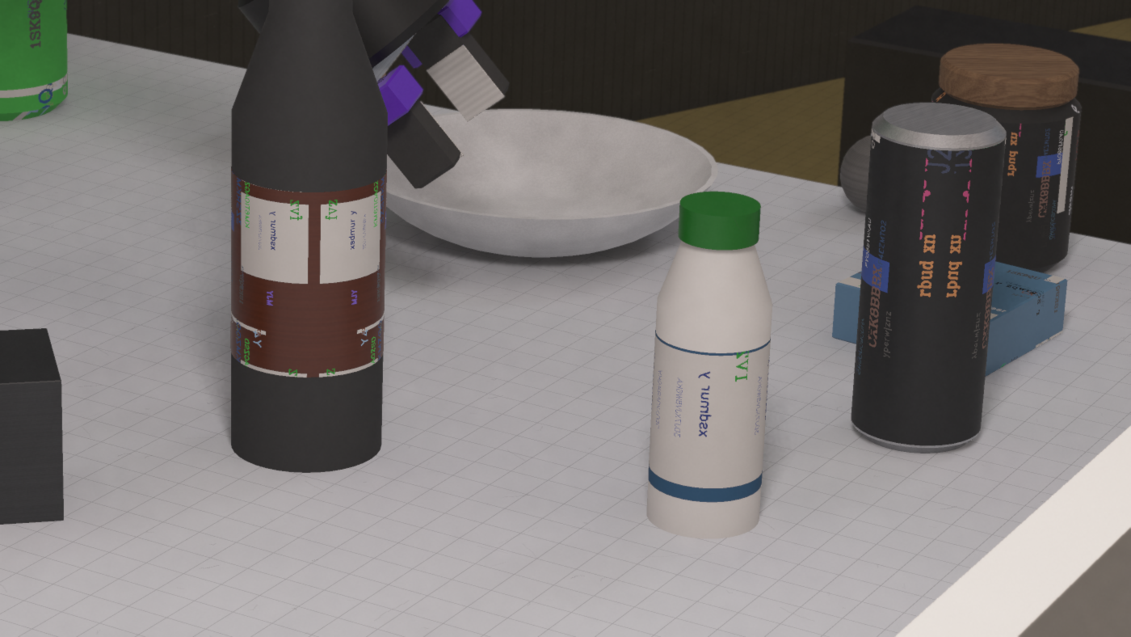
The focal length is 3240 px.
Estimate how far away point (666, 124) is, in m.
4.96
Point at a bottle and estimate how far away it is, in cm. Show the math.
Position in the image: (710, 373)
Edges: (701, 537), (720, 192)
Span in pixels = sqrt((720 - 701)^2 + (537 - 192)^2) = 346 px
Physical span ≈ 13.1 cm
Distance = focal length * physical span / span in pixels = 3240 * 13.1 / 346 = 122.7 cm
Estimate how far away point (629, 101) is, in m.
4.95
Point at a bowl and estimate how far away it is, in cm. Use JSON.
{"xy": [552, 183], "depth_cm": 160.4}
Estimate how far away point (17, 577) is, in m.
1.17
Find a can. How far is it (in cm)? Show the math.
Position in the image: (927, 276)
Edges: (912, 452), (941, 103)
Span in pixels = sqrt((941 - 912)^2 + (452 - 103)^2) = 350 px
Physical span ≈ 14.0 cm
Distance = focal length * physical span / span in pixels = 3240 * 14.0 / 350 = 129.6 cm
